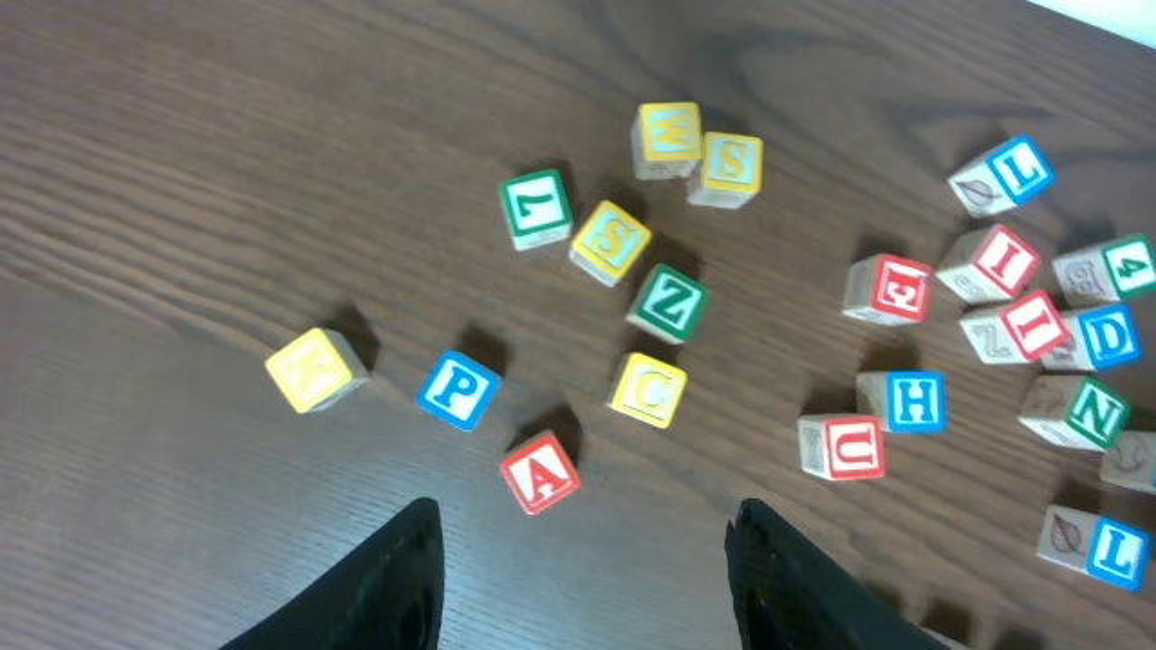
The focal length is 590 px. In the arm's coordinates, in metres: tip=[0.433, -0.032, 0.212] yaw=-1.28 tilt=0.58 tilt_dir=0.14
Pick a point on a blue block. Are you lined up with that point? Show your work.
Blue block: pixel (459, 389)
Spot straight below the gripper: (538, 441)
Offset right in the picture ≈ -0.037 m
Offset up in the picture ≈ 0.025 m
Picture right, in the arm's axes = (cos(yaw), sin(yaw)) = (cos(-1.28), sin(-1.28)) = (0.287, -0.958)
Picture up, in the arm's axes = (-sin(yaw), cos(yaw)) = (0.958, 0.287)
Move = offset right × picture right + offset up × picture up = -0.037 × (0.287, -0.958) + 0.025 × (0.958, 0.287) = (0.013, 0.043) m
Goal = tip + move = (0.433, -0.032) + (0.013, 0.043) = (0.446, 0.011) m
Length of the move = √(0.013² + 0.043²) = 0.045 m
Lined up (within 0.02 m)? 0.045 ≥ 0.02, so no
